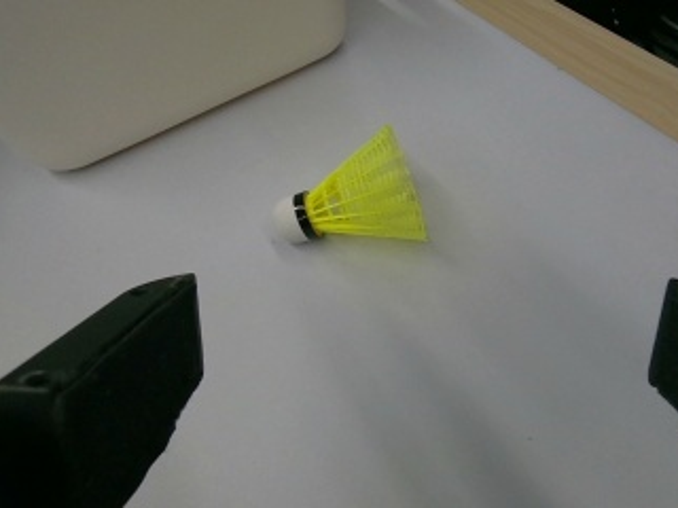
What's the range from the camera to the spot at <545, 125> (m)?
0.295

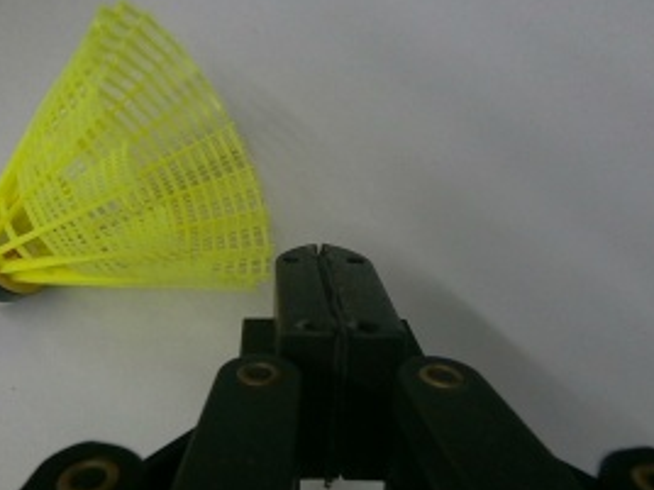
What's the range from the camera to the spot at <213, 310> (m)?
0.130

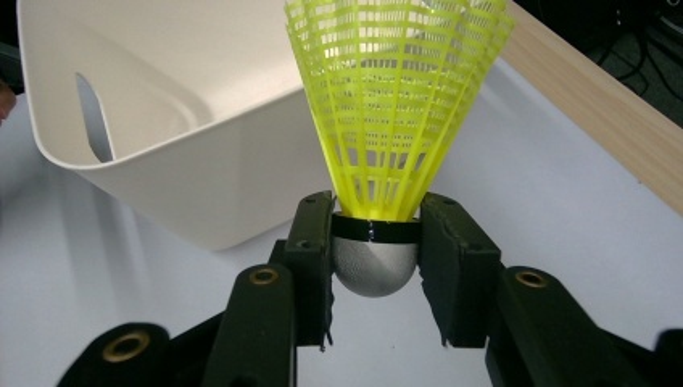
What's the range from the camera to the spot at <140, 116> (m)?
0.289

